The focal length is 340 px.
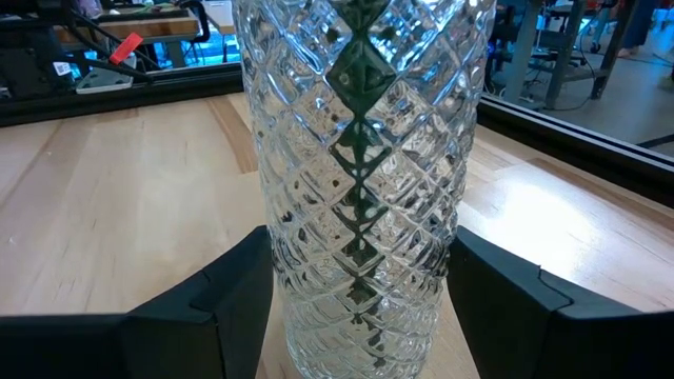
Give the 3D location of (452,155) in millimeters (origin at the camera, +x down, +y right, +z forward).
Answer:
(-7, 26, 76)

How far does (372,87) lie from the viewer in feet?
0.21

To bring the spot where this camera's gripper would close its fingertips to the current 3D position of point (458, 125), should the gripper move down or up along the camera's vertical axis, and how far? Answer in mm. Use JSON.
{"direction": "up", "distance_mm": 32}

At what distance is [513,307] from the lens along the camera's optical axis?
73mm

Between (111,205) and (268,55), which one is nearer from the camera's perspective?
(268,55)

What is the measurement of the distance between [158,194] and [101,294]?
0.265 ft

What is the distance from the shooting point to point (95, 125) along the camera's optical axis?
320 mm

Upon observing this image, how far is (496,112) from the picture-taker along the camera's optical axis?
291mm

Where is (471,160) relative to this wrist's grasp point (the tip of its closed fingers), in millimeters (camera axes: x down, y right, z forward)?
(-37, 89, 139)

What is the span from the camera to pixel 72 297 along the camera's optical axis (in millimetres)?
146

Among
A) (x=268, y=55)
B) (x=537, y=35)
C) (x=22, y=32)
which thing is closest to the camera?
(x=268, y=55)

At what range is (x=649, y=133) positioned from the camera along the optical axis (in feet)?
7.40

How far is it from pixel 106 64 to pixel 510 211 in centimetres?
42.1

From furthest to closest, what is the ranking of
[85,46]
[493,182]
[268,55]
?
[85,46]
[493,182]
[268,55]

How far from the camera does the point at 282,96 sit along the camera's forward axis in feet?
0.22

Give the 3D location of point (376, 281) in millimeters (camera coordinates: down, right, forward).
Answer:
(23, 10, 83)

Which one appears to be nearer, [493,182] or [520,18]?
[493,182]

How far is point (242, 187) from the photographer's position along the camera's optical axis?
220 millimetres

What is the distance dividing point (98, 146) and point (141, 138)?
3.3 centimetres

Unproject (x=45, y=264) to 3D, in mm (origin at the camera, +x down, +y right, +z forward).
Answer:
(38, -140, 163)

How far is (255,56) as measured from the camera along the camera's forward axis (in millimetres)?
69

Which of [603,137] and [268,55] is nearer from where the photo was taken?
[268,55]

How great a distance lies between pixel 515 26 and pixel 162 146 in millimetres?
3142

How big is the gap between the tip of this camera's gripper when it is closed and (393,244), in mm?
31

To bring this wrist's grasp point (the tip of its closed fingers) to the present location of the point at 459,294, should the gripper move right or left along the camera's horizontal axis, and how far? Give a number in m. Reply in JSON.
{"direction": "right", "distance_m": 0.025}

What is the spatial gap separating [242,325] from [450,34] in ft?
0.24

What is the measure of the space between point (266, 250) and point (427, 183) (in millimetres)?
44
